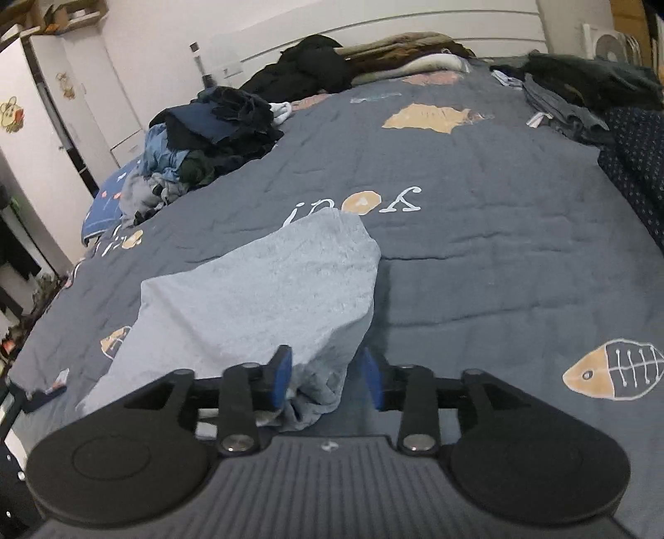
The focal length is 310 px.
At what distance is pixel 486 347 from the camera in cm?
21.9

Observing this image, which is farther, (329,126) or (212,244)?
(329,126)

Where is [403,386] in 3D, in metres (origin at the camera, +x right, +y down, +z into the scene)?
(0.025, 0.036, 0.098)

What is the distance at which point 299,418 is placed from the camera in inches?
7.83

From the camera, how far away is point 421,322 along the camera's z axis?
256 mm

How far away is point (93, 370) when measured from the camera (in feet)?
1.079

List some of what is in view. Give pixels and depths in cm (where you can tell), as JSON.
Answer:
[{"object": "grey garment", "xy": [257, 290], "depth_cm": 29.6}, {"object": "white wardrobe", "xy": [50, 124]}]

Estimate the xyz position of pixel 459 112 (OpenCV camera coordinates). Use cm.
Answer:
(31.9, -40.6, 62.3)

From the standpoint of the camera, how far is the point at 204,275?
0.350 meters

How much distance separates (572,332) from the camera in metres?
0.193

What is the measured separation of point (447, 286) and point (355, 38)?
5.106ft

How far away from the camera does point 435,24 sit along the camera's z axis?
1072mm

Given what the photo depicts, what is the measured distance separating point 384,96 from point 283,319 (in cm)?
90.0

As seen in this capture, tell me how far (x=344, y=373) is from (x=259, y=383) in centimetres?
13.4

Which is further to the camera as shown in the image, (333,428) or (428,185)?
(428,185)

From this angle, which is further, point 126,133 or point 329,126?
point 126,133

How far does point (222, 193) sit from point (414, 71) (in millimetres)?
1010

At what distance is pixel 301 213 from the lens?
44.7 centimetres
